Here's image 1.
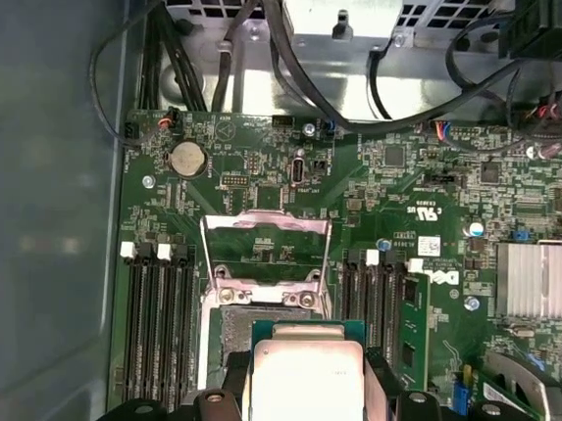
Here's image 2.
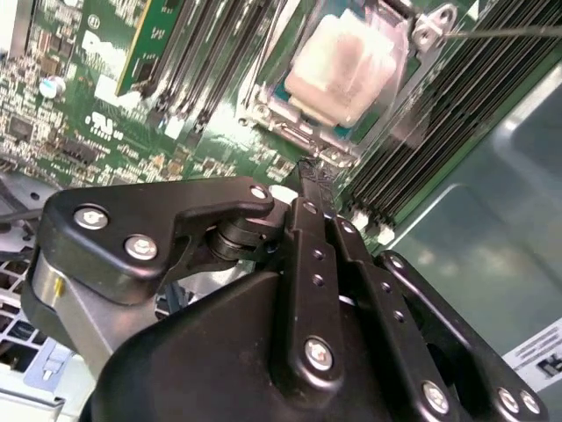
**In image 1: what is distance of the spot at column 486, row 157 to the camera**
Approximately 232 millimetres

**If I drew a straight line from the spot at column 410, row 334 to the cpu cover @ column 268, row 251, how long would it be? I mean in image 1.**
Approximately 91 millimetres

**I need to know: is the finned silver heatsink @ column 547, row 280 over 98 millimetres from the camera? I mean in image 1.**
Yes

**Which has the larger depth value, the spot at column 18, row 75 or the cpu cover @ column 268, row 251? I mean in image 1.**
The cpu cover @ column 268, row 251

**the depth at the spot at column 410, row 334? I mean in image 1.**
Approximately 210 millimetres

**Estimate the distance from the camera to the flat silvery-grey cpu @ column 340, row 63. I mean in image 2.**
Approximately 164 millimetres

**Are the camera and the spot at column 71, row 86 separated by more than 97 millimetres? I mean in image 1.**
Yes

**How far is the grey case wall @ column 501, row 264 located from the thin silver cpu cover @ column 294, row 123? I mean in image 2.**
Approximately 118 millimetres

